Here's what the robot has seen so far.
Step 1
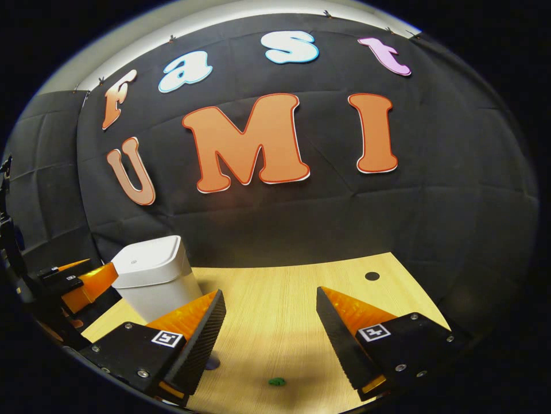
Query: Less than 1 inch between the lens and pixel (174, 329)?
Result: No
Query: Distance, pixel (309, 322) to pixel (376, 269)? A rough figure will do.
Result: About 11 inches
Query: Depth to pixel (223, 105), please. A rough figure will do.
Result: About 16 inches
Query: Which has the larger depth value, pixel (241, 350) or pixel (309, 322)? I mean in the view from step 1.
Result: Pixel (309, 322)
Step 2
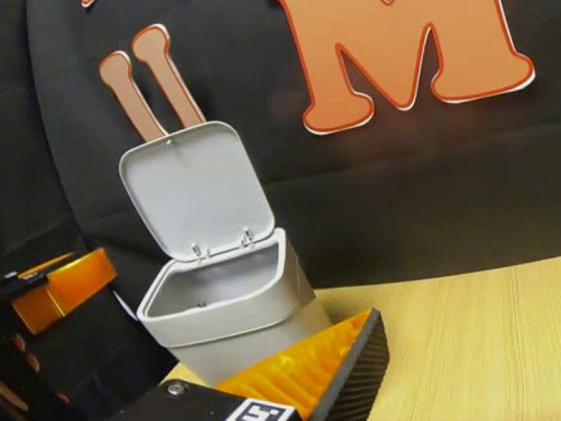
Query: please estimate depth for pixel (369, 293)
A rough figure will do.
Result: About 26 inches
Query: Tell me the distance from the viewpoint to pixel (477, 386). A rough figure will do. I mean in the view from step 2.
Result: About 15 inches
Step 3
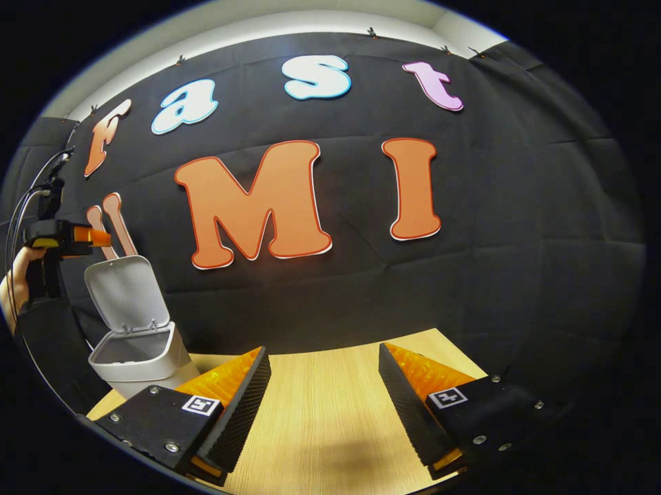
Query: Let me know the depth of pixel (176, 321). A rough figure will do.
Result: About 18 inches
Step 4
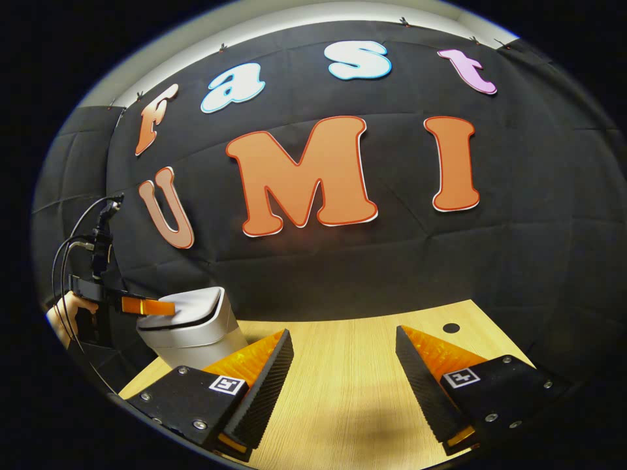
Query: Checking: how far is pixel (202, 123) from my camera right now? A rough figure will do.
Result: About 17 inches
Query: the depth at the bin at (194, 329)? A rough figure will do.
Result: About 10 inches
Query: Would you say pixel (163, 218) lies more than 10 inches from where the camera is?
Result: Yes
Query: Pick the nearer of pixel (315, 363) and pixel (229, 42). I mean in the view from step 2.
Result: Pixel (315, 363)
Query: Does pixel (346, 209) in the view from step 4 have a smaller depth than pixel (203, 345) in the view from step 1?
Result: No
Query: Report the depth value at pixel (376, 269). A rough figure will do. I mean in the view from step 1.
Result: About 19 inches
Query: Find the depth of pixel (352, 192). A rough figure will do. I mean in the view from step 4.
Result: About 17 inches
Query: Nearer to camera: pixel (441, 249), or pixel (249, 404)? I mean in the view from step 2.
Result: Pixel (249, 404)
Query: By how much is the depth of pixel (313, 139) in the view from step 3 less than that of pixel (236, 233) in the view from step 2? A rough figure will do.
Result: 4 inches
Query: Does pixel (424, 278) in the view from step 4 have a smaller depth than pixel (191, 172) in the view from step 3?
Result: No
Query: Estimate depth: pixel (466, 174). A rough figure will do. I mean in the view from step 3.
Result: About 17 inches
